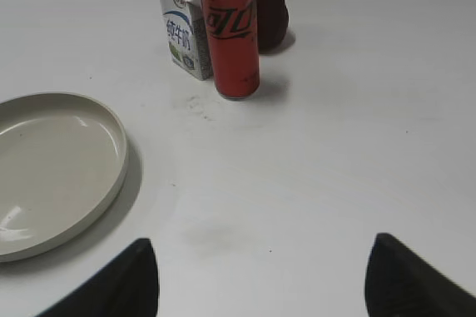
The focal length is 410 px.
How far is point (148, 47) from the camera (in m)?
0.568
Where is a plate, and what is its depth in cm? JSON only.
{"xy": [63, 143], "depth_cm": 45.4}
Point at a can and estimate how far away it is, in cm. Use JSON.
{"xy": [230, 18], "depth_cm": 41.1}
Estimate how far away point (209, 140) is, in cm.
45.7
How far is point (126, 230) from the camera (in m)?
0.390
